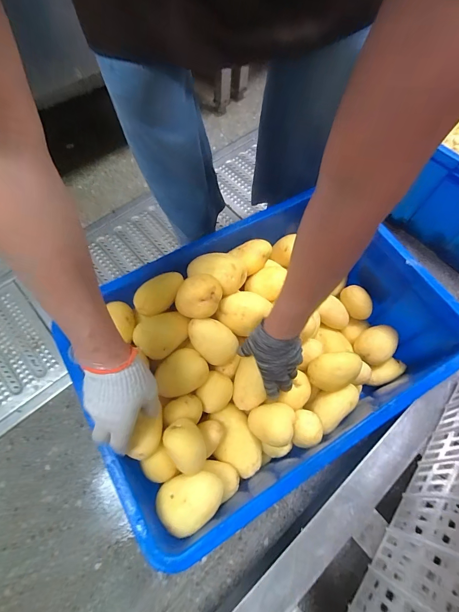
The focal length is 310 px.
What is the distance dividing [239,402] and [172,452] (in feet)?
0.490

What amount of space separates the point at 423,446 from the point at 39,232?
557mm

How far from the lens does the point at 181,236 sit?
691mm

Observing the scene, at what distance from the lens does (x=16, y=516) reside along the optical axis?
1.889 feet

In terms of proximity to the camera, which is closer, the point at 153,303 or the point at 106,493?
the point at 153,303

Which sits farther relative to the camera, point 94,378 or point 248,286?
point 248,286

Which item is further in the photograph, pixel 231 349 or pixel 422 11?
pixel 231 349

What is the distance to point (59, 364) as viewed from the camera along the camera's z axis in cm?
71.7

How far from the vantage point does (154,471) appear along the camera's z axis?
17.32 inches

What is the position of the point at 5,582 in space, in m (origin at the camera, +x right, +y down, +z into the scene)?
(-0.404, 0.499, 0.530)

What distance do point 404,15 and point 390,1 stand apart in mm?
18

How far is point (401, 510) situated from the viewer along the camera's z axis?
406mm

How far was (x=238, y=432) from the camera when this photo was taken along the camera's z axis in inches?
20.58

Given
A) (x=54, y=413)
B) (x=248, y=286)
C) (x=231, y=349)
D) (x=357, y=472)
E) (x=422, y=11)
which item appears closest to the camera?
(x=422, y=11)

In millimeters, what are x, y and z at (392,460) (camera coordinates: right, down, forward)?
(241, 230, 447)

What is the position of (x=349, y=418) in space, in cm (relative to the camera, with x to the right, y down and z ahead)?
(21.3, 20.1, 53.9)

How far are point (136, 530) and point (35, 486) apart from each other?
369 millimetres

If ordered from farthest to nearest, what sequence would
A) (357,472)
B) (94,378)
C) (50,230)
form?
(357,472) > (94,378) > (50,230)

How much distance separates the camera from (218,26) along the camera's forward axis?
1.329ft

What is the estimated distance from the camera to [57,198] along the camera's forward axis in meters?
0.270

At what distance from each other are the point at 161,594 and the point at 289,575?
0.985 ft

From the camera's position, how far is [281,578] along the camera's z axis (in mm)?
376

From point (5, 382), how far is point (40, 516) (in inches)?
11.69
